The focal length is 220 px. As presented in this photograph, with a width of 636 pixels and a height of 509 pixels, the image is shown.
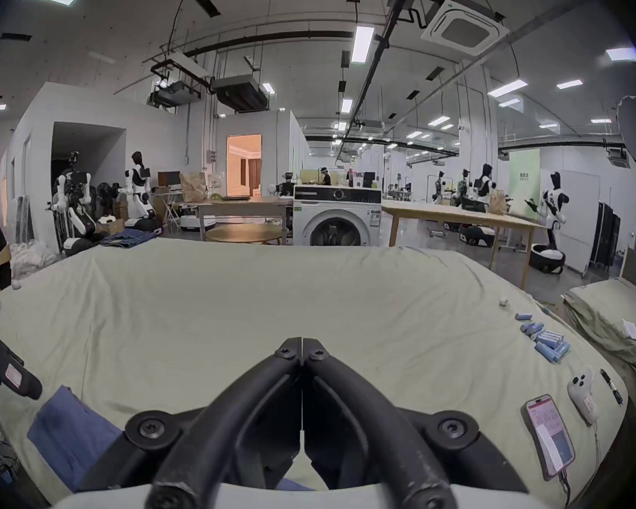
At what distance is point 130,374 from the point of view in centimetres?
23.0

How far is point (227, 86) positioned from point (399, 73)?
5.902m

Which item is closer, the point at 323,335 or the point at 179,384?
the point at 179,384

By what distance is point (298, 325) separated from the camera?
0.436 meters

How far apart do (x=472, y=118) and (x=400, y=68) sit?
9.760 ft

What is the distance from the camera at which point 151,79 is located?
11.129 ft

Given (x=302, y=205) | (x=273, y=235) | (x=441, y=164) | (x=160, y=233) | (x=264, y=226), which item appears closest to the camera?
(x=302, y=205)

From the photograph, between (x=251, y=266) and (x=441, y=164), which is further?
(x=441, y=164)

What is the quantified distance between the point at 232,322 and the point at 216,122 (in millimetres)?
7114

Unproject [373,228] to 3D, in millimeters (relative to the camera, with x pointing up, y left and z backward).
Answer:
(172, -376, -1419)

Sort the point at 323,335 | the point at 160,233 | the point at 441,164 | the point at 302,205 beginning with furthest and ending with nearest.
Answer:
the point at 441,164 > the point at 160,233 > the point at 302,205 > the point at 323,335

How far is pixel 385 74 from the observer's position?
5.770 metres

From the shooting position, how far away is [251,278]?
639 millimetres

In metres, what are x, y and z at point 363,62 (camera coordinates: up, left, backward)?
(3.733, -0.986, -3.090)

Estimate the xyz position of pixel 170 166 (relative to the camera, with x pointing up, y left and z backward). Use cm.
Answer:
(237.3, 400.5, -467.1)

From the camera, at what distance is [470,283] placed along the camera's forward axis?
63.3cm

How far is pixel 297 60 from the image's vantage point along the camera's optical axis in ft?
17.091

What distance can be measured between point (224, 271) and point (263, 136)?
619.7 cm

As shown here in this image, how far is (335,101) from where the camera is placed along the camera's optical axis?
23.477ft

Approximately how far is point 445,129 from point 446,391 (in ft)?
30.712

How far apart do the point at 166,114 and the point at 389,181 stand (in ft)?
24.894

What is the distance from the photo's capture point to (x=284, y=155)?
5.868 m

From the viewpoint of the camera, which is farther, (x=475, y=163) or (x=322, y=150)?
(x=322, y=150)
